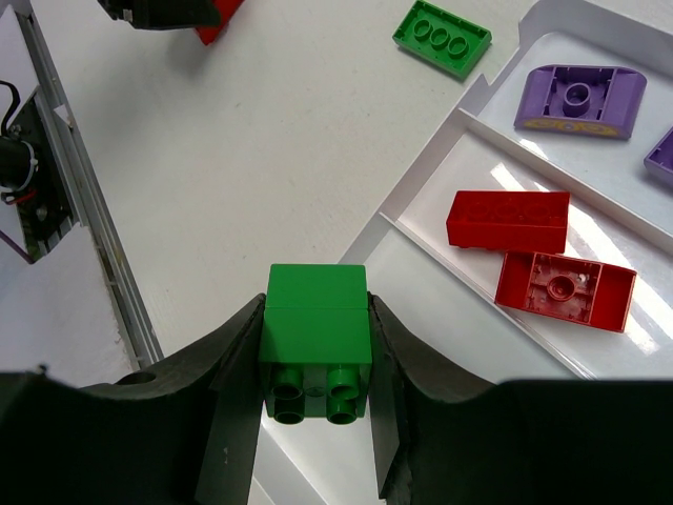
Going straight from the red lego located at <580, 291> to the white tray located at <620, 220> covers 2.2 in.
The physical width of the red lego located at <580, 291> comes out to 1.2 in.
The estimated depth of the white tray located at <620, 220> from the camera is 8.9 in.
